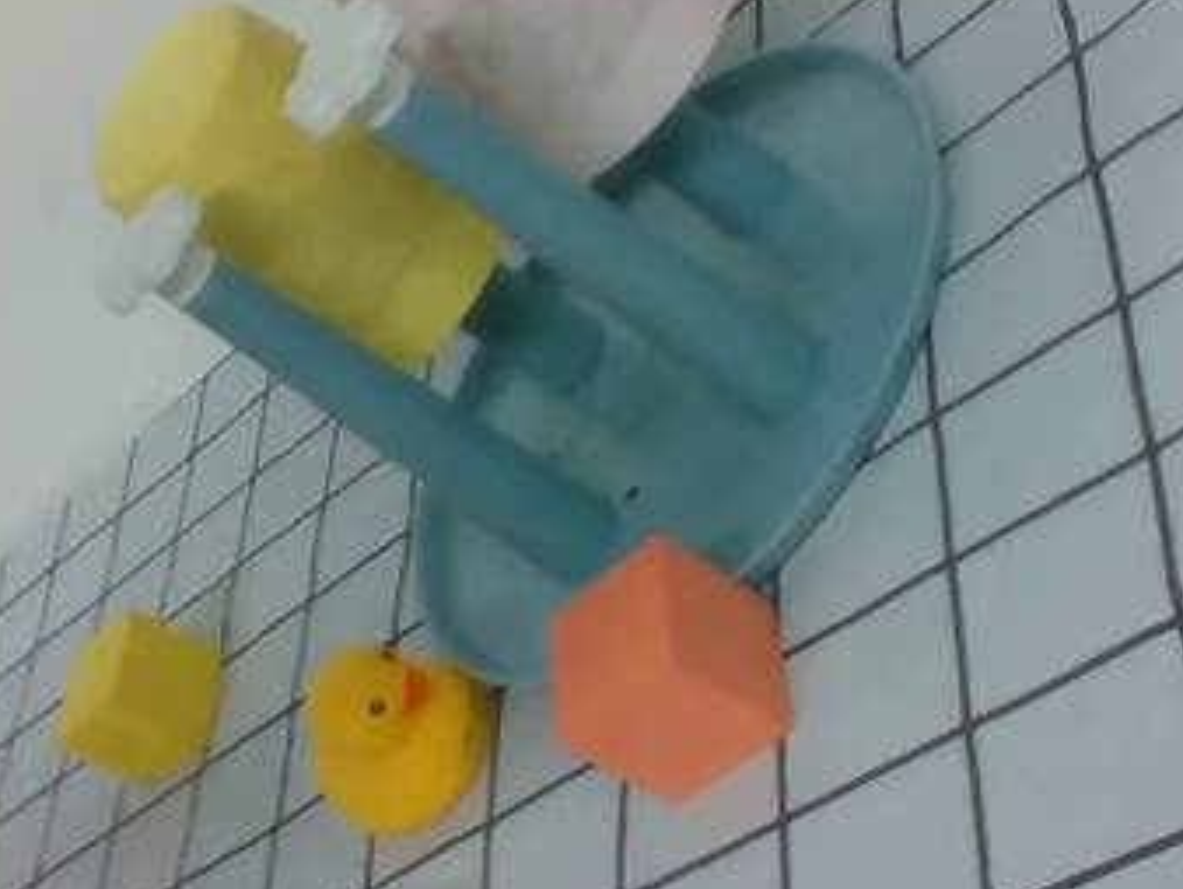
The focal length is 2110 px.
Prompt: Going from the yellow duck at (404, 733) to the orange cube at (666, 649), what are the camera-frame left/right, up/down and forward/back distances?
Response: 6 centimeters to the right, 3 centimeters up, 8 centimeters back

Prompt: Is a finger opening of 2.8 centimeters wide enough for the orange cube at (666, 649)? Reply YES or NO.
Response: NO

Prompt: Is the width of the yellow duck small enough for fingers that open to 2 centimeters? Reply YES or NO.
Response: NO

